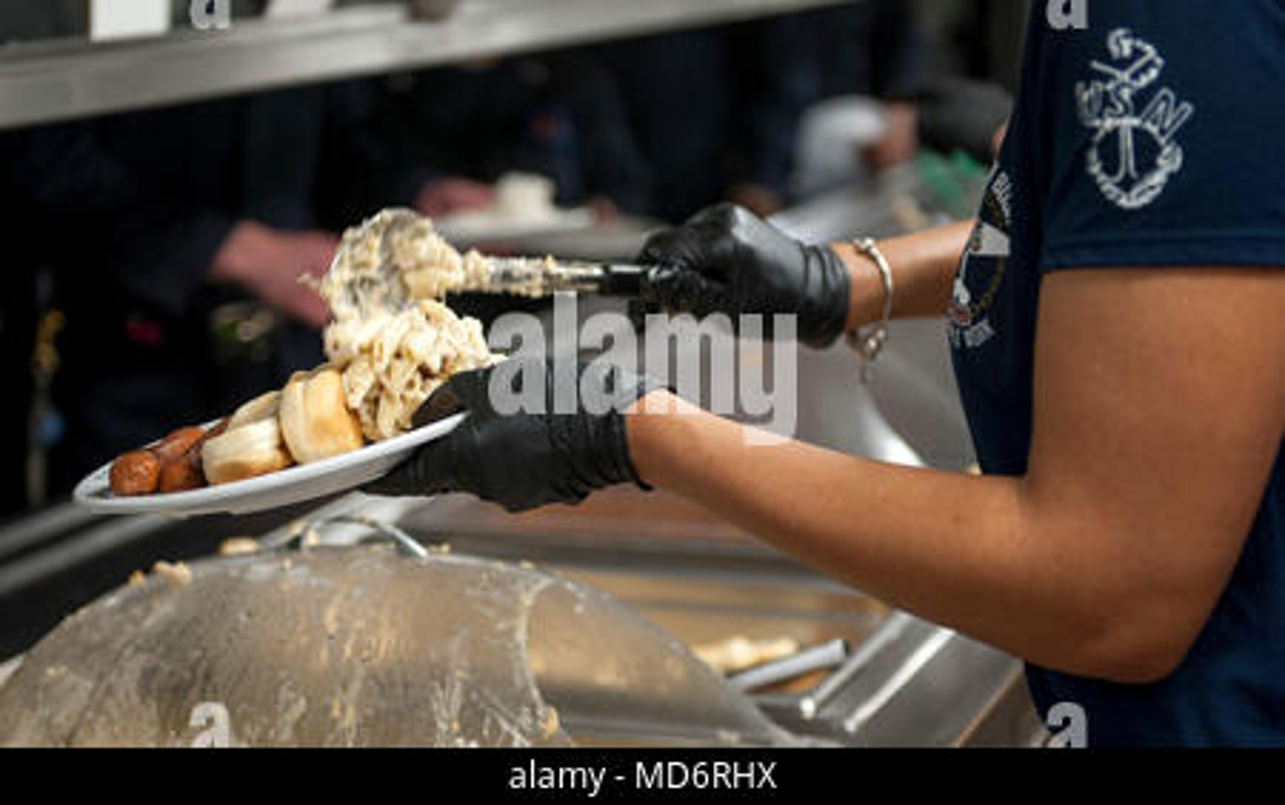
Confirm or deny: the black nitrile glove at pixel <526, 435> is wider than 2.1 inches. yes
Guess how far the white ceramic plate is from the lens. Reply in plain English. The white ceramic plate sits 45.8 inches from the camera.
Before I do anything, I need to know how wide the bread roll at pixel <318, 418> is. Reply in plain English. To grasp the bread roll at pixel <318, 418>, the gripper must open about 2.1 inches.
From the camera, how far is the black nitrile glove at pixel <526, 435>? Reply in plain English. The black nitrile glove at pixel <526, 435> appears at a camera distance of 47.0 inches.
What depth does the camera see the bread roll at pixel <318, 418> at? Reply in plain English. The bread roll at pixel <318, 418> appears at a camera distance of 47.7 inches.
